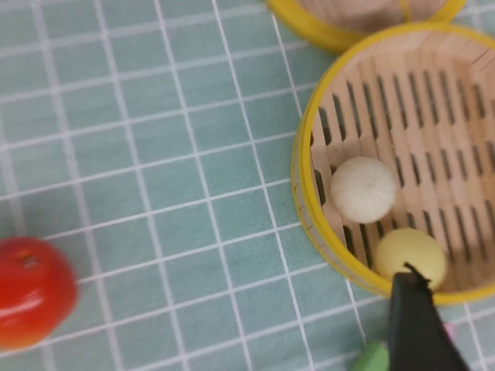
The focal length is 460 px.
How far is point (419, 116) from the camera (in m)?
0.39
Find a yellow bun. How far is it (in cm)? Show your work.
Location: (406, 246)
Opposite edges: (376, 248), (447, 265)
Apparent size = sqrt((447 - 376)**2 + (265 - 248)**2) = 73 px
True size ~ 5.1 cm
Depth = focal length * true size / apparent size = 460 * 5.1 / 73 = 32.1 cm
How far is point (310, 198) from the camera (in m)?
0.33
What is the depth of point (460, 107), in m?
0.40
